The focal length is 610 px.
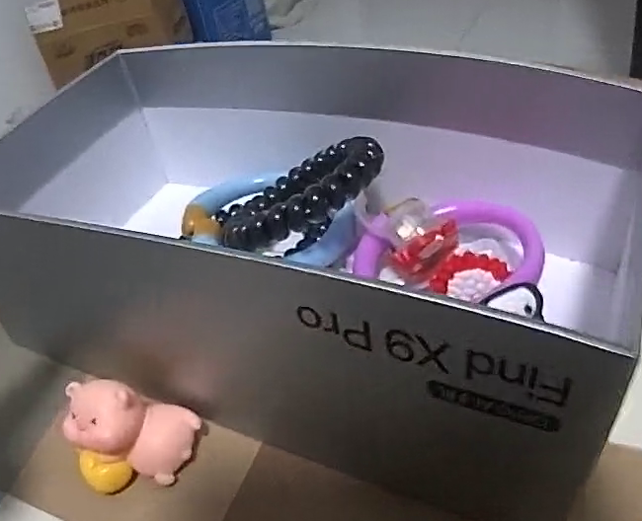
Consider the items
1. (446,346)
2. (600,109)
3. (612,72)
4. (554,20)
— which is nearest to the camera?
(446,346)

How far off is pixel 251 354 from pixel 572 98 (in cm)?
10.8

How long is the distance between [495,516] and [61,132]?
18.0 cm

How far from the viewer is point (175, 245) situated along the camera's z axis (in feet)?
0.358

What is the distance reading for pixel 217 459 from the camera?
0.145 meters

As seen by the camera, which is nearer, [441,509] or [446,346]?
[446,346]

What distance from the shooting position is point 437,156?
7.26 inches

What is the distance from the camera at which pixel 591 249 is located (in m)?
0.174

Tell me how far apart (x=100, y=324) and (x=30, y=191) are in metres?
0.072

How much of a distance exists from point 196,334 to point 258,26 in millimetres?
1439

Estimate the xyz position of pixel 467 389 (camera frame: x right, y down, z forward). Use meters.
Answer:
(0.024, 0.020, 0.097)

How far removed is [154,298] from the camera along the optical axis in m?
0.125

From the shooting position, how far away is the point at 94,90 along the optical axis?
0.675ft

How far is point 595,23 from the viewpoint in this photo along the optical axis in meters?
1.452

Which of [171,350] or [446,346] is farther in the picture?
[171,350]

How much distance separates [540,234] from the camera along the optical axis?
7.12 inches

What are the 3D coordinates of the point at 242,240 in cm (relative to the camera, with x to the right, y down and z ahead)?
(-2.1, -0.6, 16.7)

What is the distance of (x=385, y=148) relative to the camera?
19.1 centimetres

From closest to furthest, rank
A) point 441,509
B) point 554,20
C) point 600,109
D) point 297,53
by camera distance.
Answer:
1. point 441,509
2. point 600,109
3. point 297,53
4. point 554,20

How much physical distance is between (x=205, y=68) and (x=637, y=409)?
171mm

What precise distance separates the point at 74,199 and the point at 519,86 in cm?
15.2

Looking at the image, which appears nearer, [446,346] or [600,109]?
[446,346]

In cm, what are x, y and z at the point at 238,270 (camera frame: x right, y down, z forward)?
(-1.4, 0.2, 10.5)
